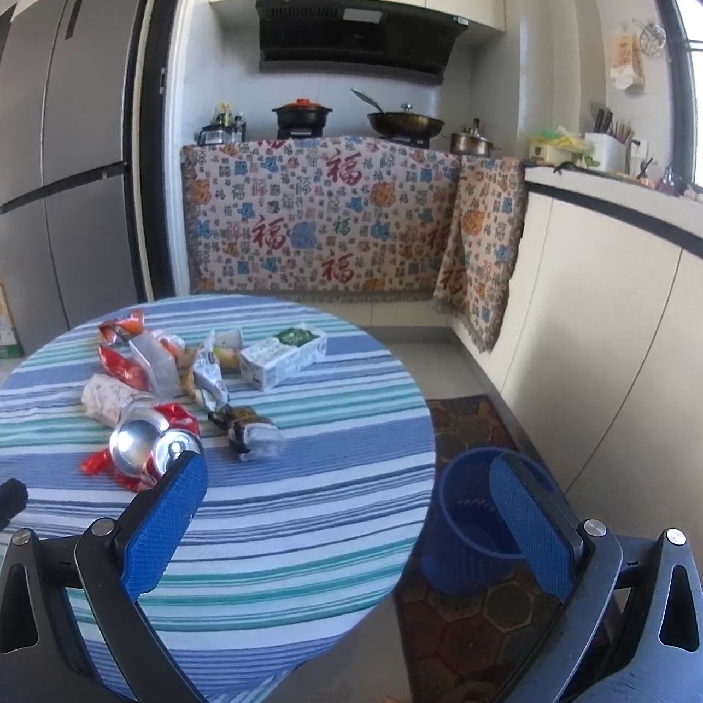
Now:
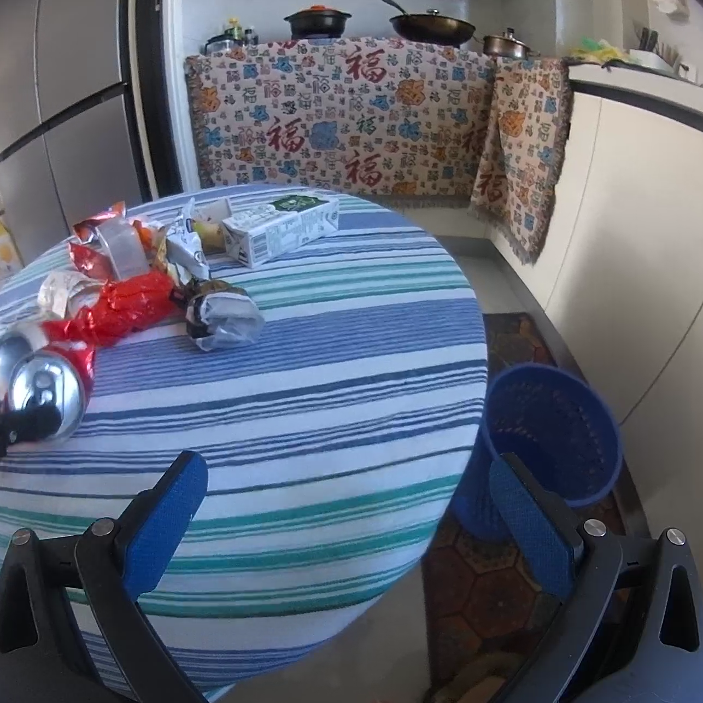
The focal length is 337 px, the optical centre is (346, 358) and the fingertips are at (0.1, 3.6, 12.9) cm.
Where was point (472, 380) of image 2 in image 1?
[425, 478]
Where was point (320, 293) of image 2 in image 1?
[318, 417]
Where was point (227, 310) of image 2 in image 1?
[262, 436]
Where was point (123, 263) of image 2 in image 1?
[159, 379]
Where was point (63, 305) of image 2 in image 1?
[116, 412]
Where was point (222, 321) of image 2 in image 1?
[258, 443]
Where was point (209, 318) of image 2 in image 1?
[249, 441]
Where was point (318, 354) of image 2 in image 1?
[322, 464]
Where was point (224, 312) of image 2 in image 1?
[260, 437]
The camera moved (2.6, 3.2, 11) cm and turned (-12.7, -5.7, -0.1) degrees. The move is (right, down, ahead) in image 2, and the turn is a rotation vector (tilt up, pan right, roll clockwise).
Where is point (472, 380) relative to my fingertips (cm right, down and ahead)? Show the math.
In image 1: (425, 478)
Lens distortion: too large to triangulate
Estimated depth ≈ 19.0 cm
Right of the camera ≈ 7.5 cm
Down from the camera ≈ 1.3 cm
Offset = (right, down, depth) − fingertips = (7.5, 1.3, 19.0) − (0.1, 3.6, 12.9) = (7.4, -2.3, 6.1) cm
Would closing now pinch that exact spot? no
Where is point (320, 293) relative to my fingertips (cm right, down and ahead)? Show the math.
In image 1: (318, 417)
Lens distortion: small
With the camera's turn undone = (318, 417) rotated by (12.7, 5.7, 0.1) degrees = (352, 342)
Disparity in y = 342 − 293 = 49 px
Pixels from centre = 342 − 358 = -16 px
Depth = (focal length × move down − pixels from centre × move ahead) ÷ disparity = (337 × 3.2 − (-16) × 11) ÷ 49 = (1078.4 − (-176)) ÷ 49 = 1254.4 ÷ 49 = 25.6 cm
Right of the camera = (x − centre x) × depth ÷ focal length = (320 − 346) × 25.6 ÷ 337 = -2.0 cm
Down from the camera = (y − centre y) × depth ÷ focal length = (293 − 358) × 25.6 ÷ 337 = -4.9 cm
Offset = (right, down, depth) − fingertips = (-2.0, -4.9, 25.6) − (0.1, 3.6, 12.9) = (-2.1, -8.5, 12.7) cm
Would closing now pinch that exact spot? no
